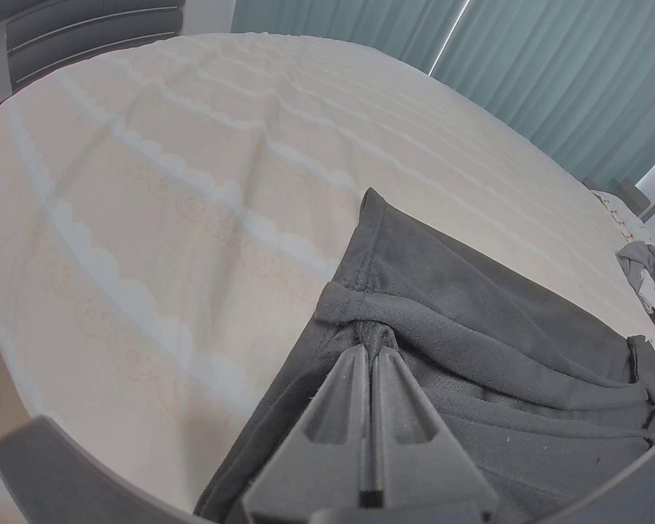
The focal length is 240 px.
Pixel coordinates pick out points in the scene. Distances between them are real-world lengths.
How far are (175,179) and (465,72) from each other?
161.4 cm

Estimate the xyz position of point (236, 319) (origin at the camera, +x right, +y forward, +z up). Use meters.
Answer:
(-0.042, 0.109, -0.027)

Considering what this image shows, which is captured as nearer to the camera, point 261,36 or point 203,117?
point 203,117

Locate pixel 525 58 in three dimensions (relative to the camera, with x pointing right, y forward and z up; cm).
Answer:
(108.4, 73.1, 113.9)

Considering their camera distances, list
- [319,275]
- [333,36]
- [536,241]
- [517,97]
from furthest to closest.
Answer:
1. [333,36]
2. [517,97]
3. [536,241]
4. [319,275]

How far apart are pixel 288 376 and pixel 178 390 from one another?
45mm

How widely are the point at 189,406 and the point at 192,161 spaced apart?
5.84 inches

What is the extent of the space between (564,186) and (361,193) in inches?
32.39

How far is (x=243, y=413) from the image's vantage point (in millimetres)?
87

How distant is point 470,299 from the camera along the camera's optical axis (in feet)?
0.437

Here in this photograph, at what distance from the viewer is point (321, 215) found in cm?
15.8

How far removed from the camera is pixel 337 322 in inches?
4.35

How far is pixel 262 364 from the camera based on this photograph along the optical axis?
0.331 feet

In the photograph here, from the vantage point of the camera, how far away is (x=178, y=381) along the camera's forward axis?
85 millimetres

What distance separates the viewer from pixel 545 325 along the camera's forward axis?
142mm

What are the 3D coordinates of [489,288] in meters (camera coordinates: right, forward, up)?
(0.111, 0.142, -0.022)

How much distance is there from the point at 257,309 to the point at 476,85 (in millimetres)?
1646

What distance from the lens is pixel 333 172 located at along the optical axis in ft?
0.612

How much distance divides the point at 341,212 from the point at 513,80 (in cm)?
160.9

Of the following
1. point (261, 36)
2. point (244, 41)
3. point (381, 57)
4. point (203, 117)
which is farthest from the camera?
point (381, 57)

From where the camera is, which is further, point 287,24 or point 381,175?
point 287,24

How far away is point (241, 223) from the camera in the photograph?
0.444 ft

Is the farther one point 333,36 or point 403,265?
point 333,36
